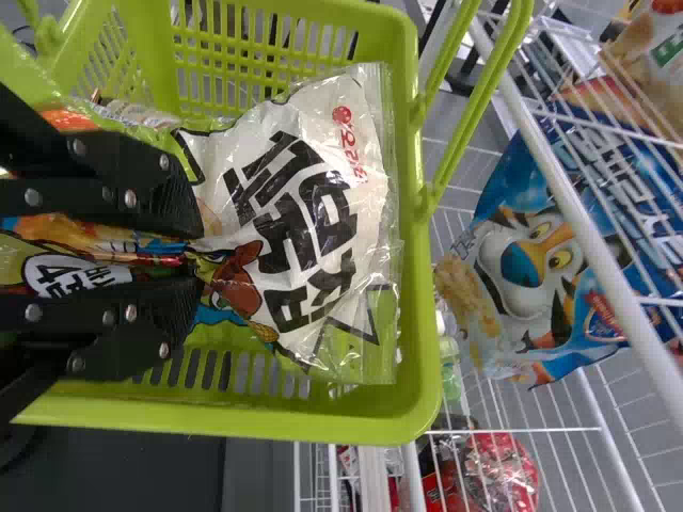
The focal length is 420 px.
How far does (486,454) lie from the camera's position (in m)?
0.522

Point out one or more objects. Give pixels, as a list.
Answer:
- snack bag (344, 160)
- green basket (423, 320)

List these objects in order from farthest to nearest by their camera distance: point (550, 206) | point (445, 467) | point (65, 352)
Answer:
1. point (445, 467)
2. point (550, 206)
3. point (65, 352)

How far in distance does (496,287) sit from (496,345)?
0.063 meters

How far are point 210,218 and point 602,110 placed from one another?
415mm

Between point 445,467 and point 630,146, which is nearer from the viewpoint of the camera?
point 630,146

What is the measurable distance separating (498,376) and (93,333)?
458 millimetres

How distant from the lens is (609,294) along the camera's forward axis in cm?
21.6

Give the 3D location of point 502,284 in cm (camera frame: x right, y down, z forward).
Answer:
(16.8, 3.3, 45.4)

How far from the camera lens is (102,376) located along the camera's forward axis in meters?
0.120

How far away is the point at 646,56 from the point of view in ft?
1.292

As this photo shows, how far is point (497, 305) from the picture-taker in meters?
0.457

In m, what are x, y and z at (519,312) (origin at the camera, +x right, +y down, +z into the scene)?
(0.179, 0.061, 0.434)

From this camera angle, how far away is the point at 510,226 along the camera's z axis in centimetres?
46.0

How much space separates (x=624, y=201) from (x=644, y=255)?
2.10 inches

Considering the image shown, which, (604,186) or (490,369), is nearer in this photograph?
(604,186)

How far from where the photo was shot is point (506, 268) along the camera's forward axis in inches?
17.82

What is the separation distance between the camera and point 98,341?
11.8 centimetres
